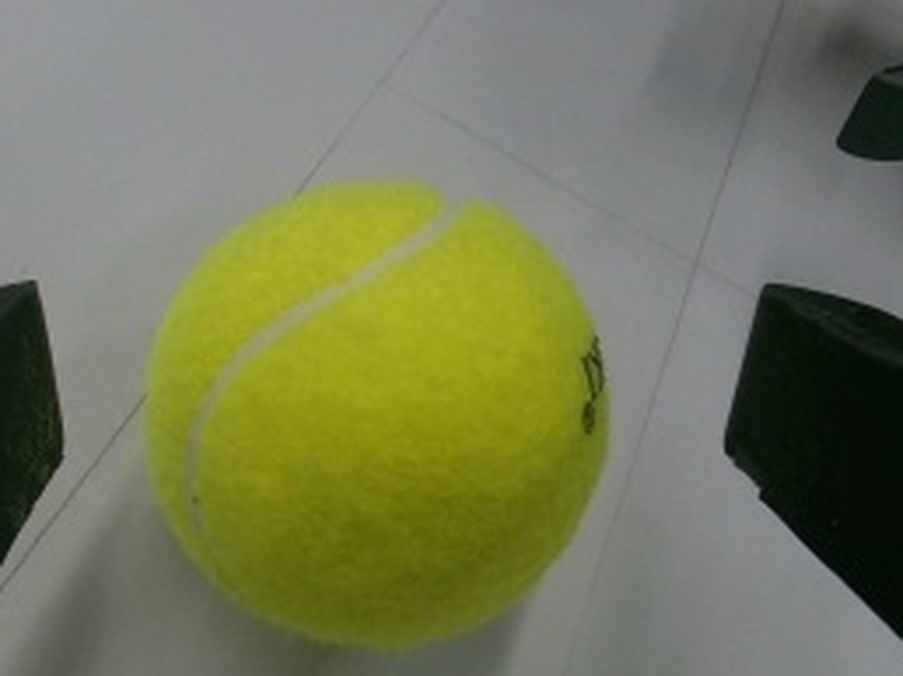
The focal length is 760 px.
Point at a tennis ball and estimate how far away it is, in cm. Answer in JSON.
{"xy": [379, 404], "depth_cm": 8.1}
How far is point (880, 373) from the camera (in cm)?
7.2
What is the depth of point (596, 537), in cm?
14.9
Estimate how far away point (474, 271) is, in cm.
8.7
